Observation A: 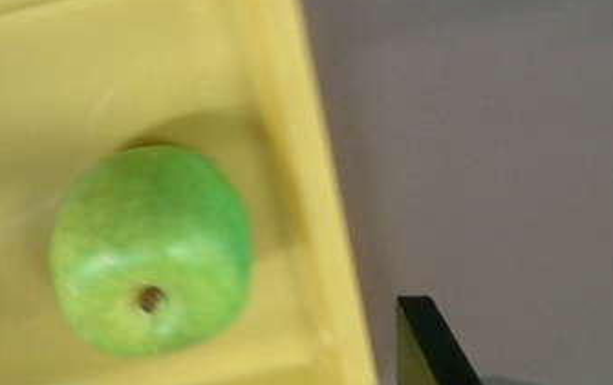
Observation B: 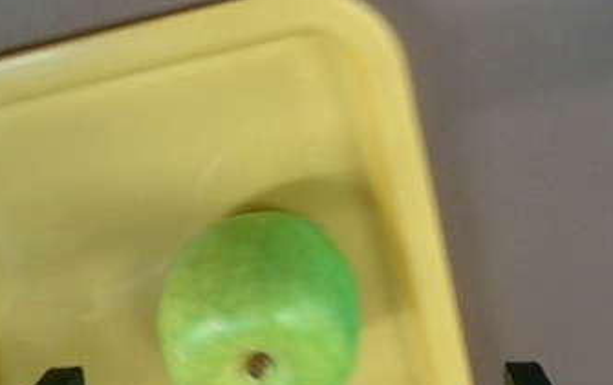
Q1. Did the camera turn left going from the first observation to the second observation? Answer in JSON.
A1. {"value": "yes"}

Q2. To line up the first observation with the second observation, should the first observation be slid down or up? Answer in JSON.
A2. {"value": "down"}

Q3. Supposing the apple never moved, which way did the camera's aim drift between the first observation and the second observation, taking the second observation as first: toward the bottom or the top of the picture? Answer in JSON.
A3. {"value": "the bottom"}

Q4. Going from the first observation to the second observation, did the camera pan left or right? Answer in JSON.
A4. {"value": "left"}

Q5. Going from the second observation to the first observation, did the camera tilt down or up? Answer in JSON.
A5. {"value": "down"}

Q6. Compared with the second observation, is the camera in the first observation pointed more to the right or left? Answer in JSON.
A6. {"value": "right"}

